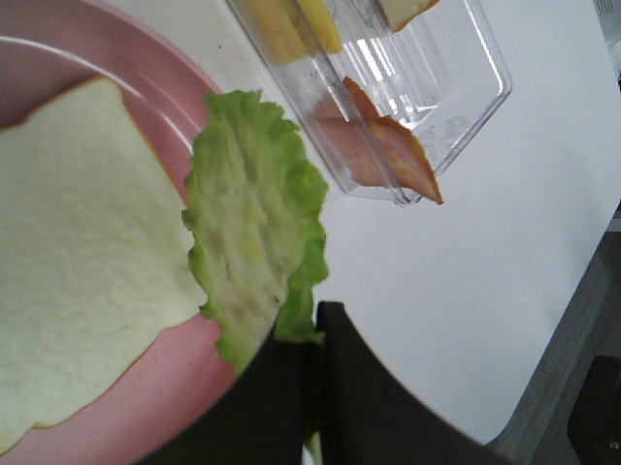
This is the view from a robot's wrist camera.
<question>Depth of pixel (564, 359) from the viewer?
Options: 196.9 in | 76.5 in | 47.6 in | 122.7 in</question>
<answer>76.5 in</answer>
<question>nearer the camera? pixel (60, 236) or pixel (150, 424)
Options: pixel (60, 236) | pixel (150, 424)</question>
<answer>pixel (60, 236)</answer>
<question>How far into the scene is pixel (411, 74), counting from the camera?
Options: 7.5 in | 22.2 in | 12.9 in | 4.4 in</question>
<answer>12.9 in</answer>
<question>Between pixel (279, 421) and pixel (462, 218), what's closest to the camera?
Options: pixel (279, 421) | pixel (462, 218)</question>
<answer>pixel (279, 421)</answer>
